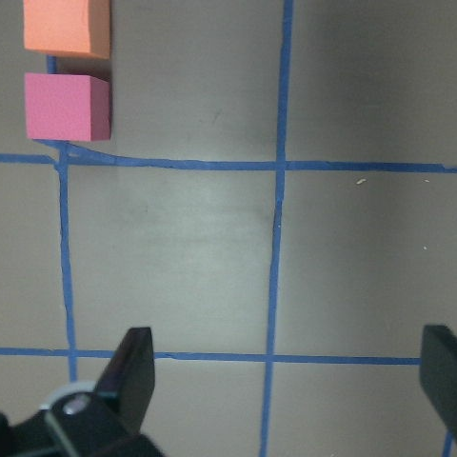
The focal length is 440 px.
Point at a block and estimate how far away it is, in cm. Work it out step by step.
Location: (61, 28)
Endpoints: (24, 29), (109, 29)
Size in pixels = 109 - 24 = 85 px
Physical size ≈ 7.8 cm
Distance from the camera = focal length × physical size / size in pixels = 440 × 7.8 / 85 = 40.4 cm
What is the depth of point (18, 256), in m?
0.50
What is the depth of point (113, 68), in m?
0.46
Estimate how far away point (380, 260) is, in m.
0.51
